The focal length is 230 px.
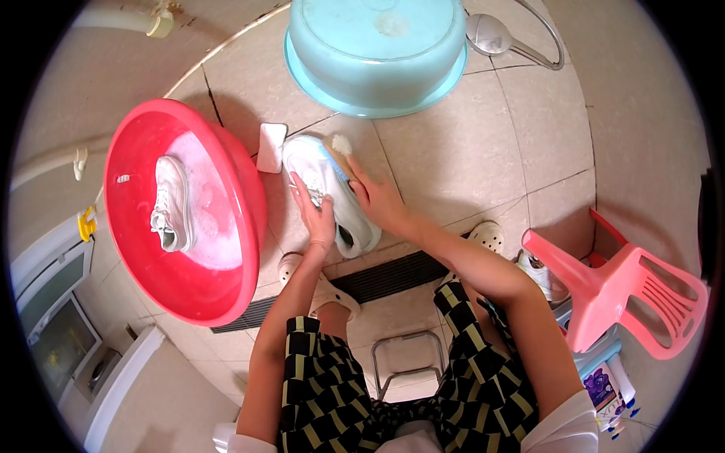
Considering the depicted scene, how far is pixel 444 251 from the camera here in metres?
0.333

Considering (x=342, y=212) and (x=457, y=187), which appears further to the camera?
(x=457, y=187)

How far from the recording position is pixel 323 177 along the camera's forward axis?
1.375 feet

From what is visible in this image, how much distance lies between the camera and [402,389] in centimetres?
80.8

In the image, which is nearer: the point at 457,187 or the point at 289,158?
the point at 289,158

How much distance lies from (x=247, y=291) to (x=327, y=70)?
392 millimetres

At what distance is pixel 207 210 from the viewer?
503mm

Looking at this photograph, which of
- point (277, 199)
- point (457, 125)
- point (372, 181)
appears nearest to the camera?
point (372, 181)

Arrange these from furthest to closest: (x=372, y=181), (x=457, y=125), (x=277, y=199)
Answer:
1. (x=277, y=199)
2. (x=457, y=125)
3. (x=372, y=181)

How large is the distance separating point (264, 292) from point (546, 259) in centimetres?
76.1

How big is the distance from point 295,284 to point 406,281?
306 millimetres

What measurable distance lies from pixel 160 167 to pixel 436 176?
680 millimetres

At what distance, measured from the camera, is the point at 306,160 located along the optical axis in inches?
16.05

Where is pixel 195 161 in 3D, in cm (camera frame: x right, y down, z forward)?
(-41.9, -16.5, 45.2)

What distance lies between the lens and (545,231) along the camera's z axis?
514mm

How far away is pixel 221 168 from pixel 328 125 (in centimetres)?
24.5

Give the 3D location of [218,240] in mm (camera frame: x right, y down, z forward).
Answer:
(-385, 35, 534)

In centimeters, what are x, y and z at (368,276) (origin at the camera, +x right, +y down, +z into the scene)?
(1.3, 12.3, 57.6)

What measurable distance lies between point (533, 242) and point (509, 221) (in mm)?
94

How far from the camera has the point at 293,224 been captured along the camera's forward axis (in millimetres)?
531

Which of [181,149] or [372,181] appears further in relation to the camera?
[181,149]

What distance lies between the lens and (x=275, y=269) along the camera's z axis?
0.588 metres

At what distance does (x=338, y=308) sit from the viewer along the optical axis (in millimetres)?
539
